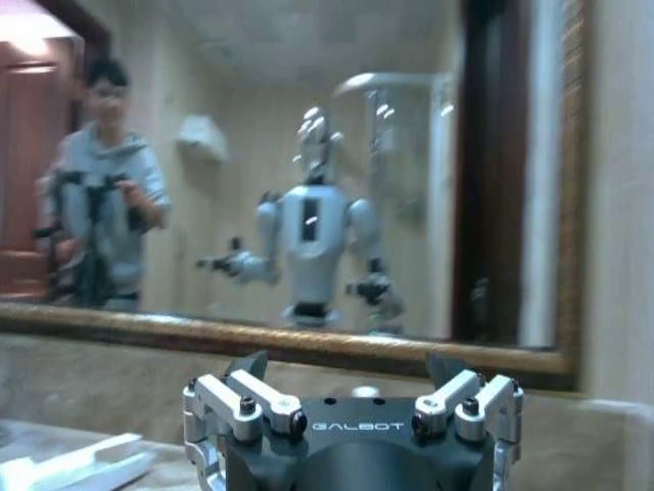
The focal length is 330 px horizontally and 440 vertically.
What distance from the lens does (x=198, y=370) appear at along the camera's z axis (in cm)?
59.2

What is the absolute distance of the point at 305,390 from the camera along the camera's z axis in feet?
1.864

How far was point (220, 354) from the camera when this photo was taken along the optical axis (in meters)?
0.594

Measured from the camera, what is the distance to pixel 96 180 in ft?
4.367
